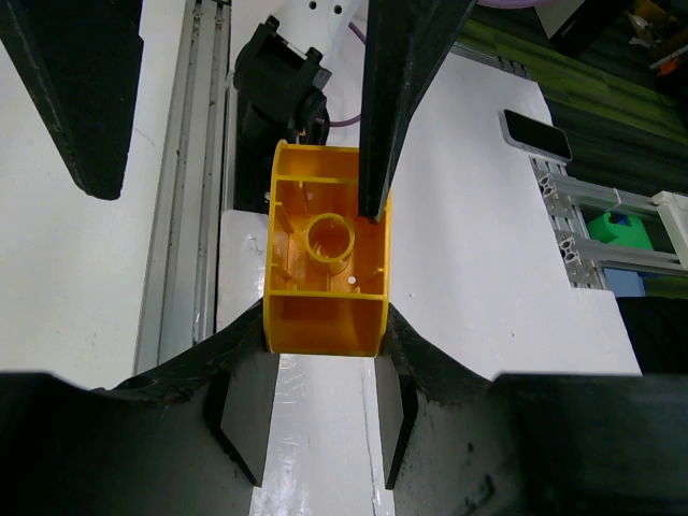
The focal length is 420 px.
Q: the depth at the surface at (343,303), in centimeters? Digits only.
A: 11
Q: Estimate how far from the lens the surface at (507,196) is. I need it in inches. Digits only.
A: 26
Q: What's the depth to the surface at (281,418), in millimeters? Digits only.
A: 386
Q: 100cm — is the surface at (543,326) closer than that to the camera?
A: Yep.
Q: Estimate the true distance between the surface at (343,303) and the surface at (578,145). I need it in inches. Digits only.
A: 133
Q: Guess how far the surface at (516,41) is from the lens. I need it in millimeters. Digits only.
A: 3274
